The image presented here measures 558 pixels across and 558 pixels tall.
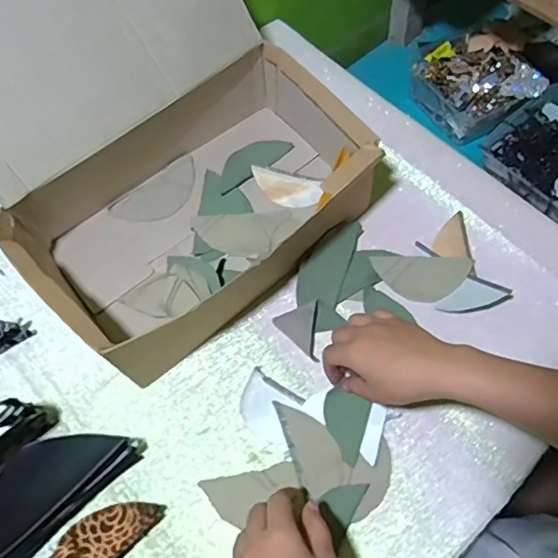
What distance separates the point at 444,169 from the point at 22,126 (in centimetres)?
43.9

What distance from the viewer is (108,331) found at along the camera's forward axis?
0.572 meters

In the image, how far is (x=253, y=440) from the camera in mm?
522

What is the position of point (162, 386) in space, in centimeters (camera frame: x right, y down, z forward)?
(-11.1, 10.3, 54.9)

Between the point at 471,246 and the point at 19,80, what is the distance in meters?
0.476

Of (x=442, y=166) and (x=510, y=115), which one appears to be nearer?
(x=442, y=166)

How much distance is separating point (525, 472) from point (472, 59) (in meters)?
0.599

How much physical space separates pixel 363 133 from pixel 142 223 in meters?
0.267

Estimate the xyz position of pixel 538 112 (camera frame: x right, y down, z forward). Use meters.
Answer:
(0.379, -0.244, 0.746)

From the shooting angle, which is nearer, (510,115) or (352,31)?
(510,115)

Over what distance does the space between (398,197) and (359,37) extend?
0.414 m

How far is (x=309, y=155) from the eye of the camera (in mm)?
644

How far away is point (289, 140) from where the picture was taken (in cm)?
65.0

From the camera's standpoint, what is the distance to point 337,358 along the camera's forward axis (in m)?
0.482

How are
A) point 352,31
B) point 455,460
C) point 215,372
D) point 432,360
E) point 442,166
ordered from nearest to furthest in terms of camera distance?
point 432,360, point 455,460, point 215,372, point 442,166, point 352,31

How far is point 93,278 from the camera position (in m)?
0.596

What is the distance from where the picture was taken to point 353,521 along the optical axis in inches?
19.13

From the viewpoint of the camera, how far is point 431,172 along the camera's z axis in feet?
2.018

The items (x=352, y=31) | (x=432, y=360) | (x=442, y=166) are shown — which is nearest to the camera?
(x=432, y=360)

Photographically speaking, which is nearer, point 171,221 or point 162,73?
point 162,73

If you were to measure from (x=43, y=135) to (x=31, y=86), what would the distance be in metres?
0.045

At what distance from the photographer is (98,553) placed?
0.476m

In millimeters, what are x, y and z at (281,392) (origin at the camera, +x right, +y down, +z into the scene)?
(4, 107, 531)
